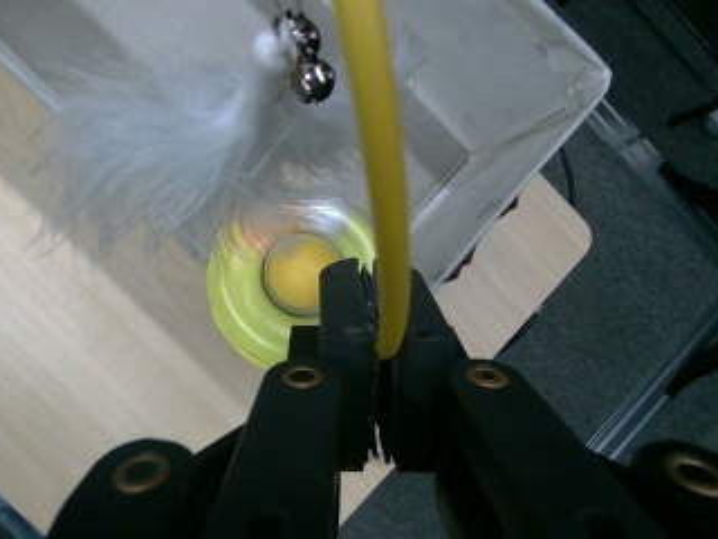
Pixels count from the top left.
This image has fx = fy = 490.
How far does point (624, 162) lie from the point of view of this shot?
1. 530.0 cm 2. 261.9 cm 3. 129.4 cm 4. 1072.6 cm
3.

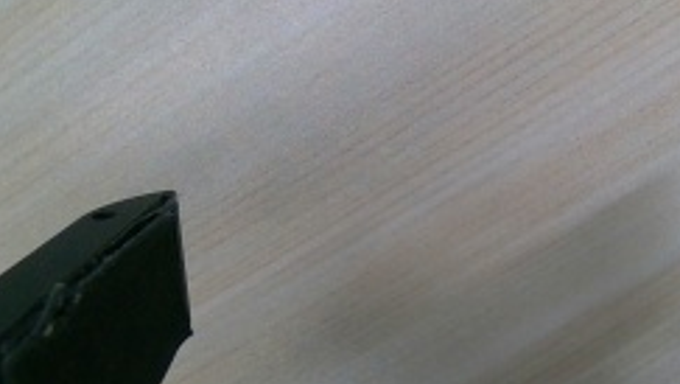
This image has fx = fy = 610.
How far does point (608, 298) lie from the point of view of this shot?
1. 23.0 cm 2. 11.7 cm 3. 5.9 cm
2.

